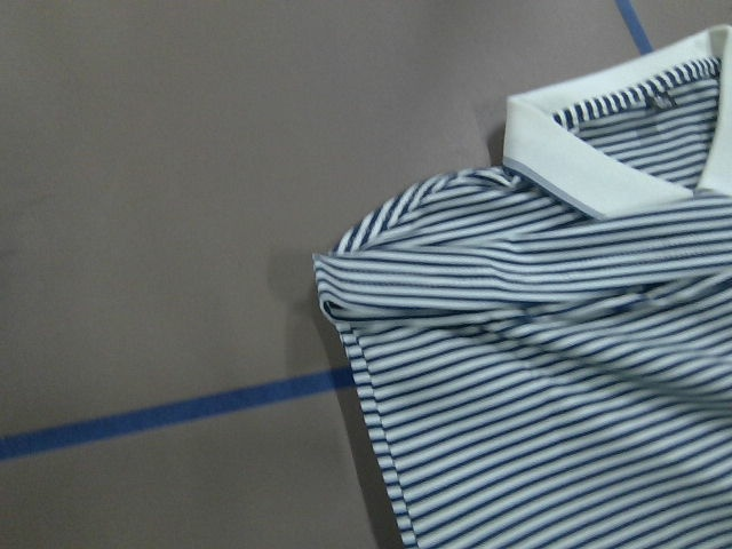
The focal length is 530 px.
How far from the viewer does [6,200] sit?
265 millimetres

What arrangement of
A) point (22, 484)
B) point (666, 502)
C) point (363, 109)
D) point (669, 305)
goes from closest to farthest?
point (22, 484)
point (666, 502)
point (669, 305)
point (363, 109)

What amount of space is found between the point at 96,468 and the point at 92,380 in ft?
0.13

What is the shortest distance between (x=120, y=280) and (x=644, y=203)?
271 millimetres

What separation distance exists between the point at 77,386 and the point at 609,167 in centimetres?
28.8

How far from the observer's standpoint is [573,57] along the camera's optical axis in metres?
0.32

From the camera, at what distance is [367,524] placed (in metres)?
0.23

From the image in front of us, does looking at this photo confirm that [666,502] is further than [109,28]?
No

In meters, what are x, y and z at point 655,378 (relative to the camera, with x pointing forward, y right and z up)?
(0.256, 0.139, -0.048)

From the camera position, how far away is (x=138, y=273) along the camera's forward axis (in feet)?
0.85

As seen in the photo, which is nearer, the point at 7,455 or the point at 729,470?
the point at 7,455

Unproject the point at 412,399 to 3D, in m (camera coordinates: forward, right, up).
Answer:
(0.248, 0.021, -0.057)

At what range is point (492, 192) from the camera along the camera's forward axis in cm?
27.8

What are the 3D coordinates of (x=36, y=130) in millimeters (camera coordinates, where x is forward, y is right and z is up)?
(279, -174, 77)

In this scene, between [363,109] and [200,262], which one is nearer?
[200,262]

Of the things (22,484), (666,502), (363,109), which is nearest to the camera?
(22,484)

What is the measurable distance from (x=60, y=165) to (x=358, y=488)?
21.9cm

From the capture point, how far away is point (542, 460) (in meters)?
0.24

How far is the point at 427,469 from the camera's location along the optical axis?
0.780 feet

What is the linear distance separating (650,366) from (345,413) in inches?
5.83

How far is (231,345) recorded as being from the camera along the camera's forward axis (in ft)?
0.82

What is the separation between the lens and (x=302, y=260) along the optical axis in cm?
26.7

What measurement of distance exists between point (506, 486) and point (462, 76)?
224mm
